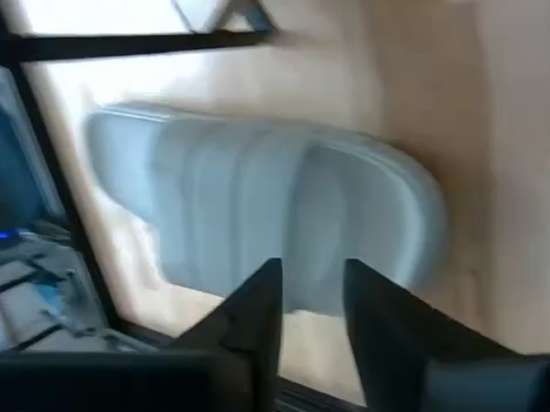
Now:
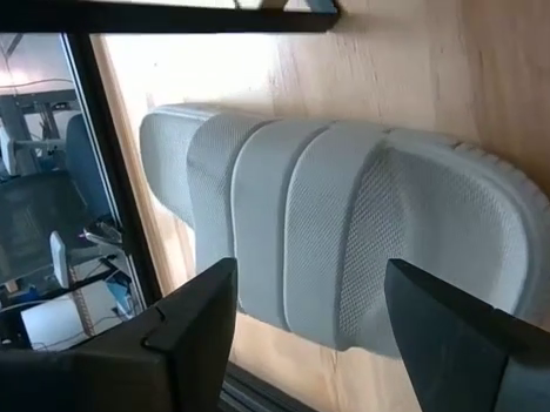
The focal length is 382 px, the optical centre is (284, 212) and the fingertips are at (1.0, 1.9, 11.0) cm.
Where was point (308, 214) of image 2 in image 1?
[257, 204]
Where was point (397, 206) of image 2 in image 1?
[327, 192]
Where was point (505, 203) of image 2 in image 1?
[406, 188]
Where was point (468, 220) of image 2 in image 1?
[380, 201]
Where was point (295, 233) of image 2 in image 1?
[246, 220]
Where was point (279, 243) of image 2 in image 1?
[233, 229]
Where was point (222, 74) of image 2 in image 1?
[165, 75]
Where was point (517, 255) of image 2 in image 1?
[415, 227]
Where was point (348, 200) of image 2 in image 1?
[289, 190]
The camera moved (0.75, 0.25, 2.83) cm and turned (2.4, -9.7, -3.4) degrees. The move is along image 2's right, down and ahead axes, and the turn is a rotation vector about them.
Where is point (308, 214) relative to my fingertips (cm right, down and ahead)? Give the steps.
Match in image 1: (257, 204)
Lens distortion: small
Without the rotation = (257, 204) rotated by (-2.4, 9.7, 3.4) degrees = (322, 220)
Parallax in x = 322 - 308 = 14 px
Pixels from centre = 322 - 284 = 38 px
Depth = (focal length * move right - pixels from centre * move ahead) / parallax = (382 * 0.75 - 38 * 2.83) / 14 = (286.5 - 107.54) / 14 = 178.96 / 14 = 12.8 cm
Right of the camera = (x - centre x) * depth / focal length = (308 - 284) * 12.8 / 382 = 0.8 cm
Down from the camera = (y - centre y) * depth / focal length = (214 - 212) * 12.8 / 382 = 0.1 cm
From the fingertips = (right, down, depth) - fingertips = (0.8, 0.1, 12.8) - (1.0, 1.9, 11.0) = (-0.2, -1.8, 1.8) cm
Between the fingers? no
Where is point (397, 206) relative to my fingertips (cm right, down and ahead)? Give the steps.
Match in image 1: (327, 192)
Lens distortion: small
Without the rotation = (327, 192) rotated by (-2.4, 9.7, 3.4) degrees = (395, 212)
Parallax in y = 212 - 206 = 6 px, too small to triangulate
Estimated depth ≈ 12.7 cm
Right of the camera = (x - centre x) * depth / focal length = (397 - 284) * 12.7 / 382 = 3.8 cm
Down from the camera = (y - centre y) * depth / focal length = (206 - 212) * 12.7 / 382 = -0.2 cm
From the fingertips = (right, down, depth) - fingertips = (3.8, -0.2, 12.7) - (1.0, 1.9, 11.0) = (2.8, -2.1, 1.7) cm
Between the fingers? no
